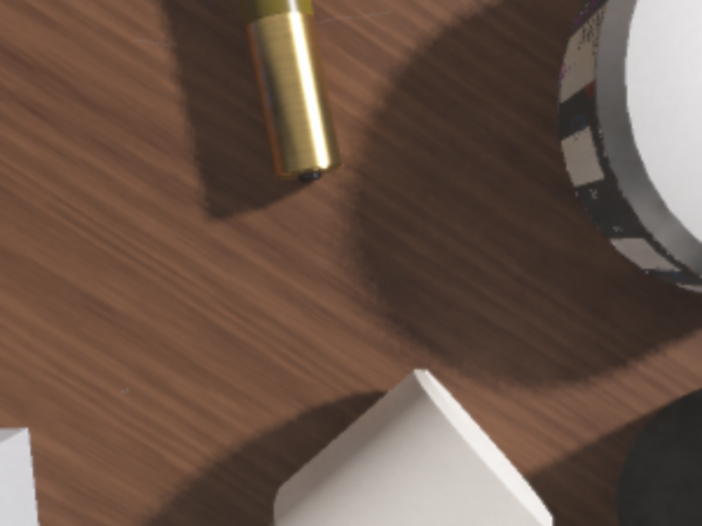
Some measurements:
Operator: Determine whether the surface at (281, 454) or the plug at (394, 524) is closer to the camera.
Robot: the plug at (394, 524)
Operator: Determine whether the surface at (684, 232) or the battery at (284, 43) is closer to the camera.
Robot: the surface at (684, 232)
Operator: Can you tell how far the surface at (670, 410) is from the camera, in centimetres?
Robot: 16.7 cm
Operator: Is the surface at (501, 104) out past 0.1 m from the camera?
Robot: yep
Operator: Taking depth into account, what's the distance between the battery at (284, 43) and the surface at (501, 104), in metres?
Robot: 0.049 m
